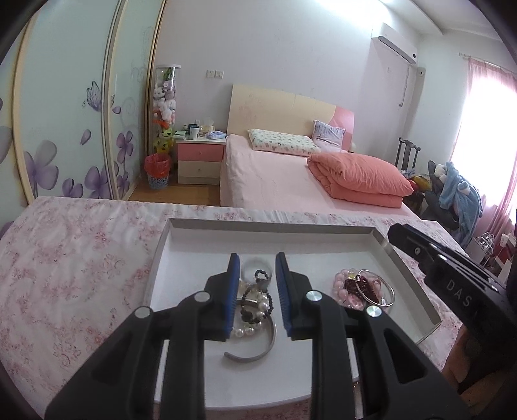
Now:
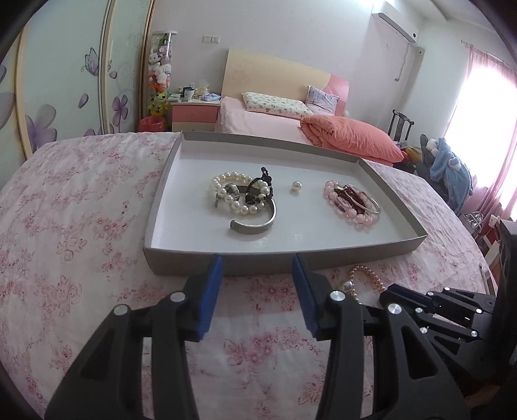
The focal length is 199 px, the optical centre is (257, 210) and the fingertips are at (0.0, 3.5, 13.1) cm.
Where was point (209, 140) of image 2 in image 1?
[200, 227]
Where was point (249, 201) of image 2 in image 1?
[246, 321]
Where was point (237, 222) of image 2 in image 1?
[230, 352]
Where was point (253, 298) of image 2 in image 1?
out of view
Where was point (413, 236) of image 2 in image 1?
[428, 326]
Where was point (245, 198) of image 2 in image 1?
[240, 314]
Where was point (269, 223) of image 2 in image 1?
[267, 351]
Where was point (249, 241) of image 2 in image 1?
[245, 371]
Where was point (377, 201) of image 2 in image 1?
[392, 284]
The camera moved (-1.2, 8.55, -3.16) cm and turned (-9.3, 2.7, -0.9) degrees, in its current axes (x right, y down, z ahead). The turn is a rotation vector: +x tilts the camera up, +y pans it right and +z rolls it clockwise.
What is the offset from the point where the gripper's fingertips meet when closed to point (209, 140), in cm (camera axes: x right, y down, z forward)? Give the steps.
In image 1: (200, 227)
Lens distortion: too large to triangulate
Estimated depth ≈ 27.5 cm
Right of the camera ≈ -7.2 cm
Down from the camera ≈ -10.5 cm
Offset = (right, down, depth) - fingertips = (-7.2, -10.5, 27.5) - (0.0, 3.5, 13.1) = (-7.2, -14.0, 14.4) cm
If I closed now, would that point be between the fingertips? no
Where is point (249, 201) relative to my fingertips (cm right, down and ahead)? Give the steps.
In image 1: (246, 321)
Lens distortion: too large to triangulate
Estimated depth ≈ 21.0 cm
Right of the camera = (x - centre x) × depth / focal length = (249 - 257) × 21.0 / 199 = -0.8 cm
Down from the camera = (y - centre y) × depth / focal length = (201 - 210) × 21.0 / 199 = -0.9 cm
Offset = (right, down, depth) - fingertips = (-0.8, -0.9, 21.0) - (0.0, 3.5, 13.1) = (-0.8, -4.4, 7.9) cm
If I closed now, would that point be between the fingertips? no
